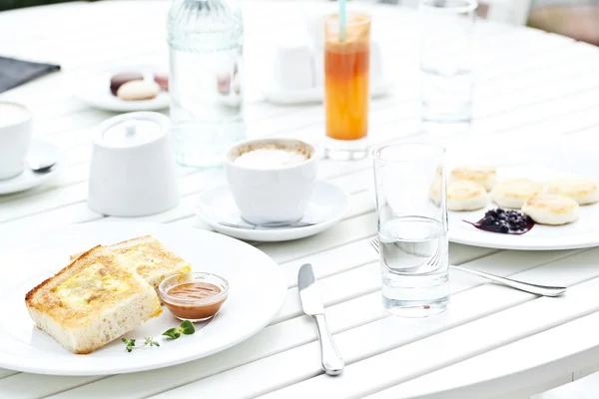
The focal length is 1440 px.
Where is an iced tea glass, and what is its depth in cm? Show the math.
Location: (346, 87)
Edge pixels: (345, 159), (348, 13)
Span in the image = √((348 − 345)² + (159 − 13)²) = 146 px
Physical span ≈ 16.0 cm
Distance = focal length × physical span ÷ span in the image = 1440 × 16.0 ÷ 146 = 157.8 cm
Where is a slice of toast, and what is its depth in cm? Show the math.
Location: (92, 301)
Edge pixels: (30, 314), (153, 288)
Span in the image = √((153 − 30)² + (314 − 288)²) = 126 px
Physical span ≈ 10.2 cm
Distance = focal length × physical span ÷ span in the image = 1440 × 10.2 ÷ 126 = 116.6 cm
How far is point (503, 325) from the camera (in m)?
1.193
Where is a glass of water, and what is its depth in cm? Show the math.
Location: (412, 228)
Edge pixels: (408, 145), (416, 316)
Span in the image = √((416 − 408)² + (316 − 145)²) = 171 px
Physical span ≈ 14.3 cm
Distance = focal length × physical span ÷ span in the image = 1440 × 14.3 ÷ 171 = 120.4 cm
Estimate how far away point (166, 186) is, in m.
1.450
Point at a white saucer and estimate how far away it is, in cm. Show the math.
Location: (315, 212)
Edge pixels: (198, 214), (345, 210)
Span in the image = √((345 − 198)² + (214 − 210)²) = 147 px
Physical span ≈ 14.7 cm
Distance = focal length × physical span ÷ span in the image = 1440 × 14.7 ÷ 147 = 144.0 cm
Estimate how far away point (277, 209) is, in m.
1.374
